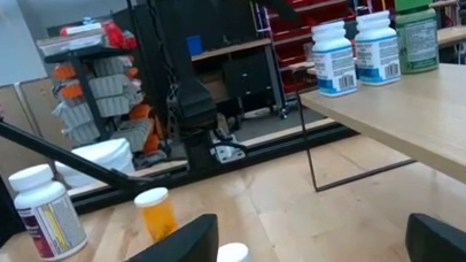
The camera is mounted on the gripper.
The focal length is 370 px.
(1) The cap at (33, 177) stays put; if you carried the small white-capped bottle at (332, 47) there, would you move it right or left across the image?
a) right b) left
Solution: b
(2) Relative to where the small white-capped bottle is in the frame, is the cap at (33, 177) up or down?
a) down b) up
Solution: a
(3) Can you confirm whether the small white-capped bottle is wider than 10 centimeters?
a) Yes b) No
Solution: b
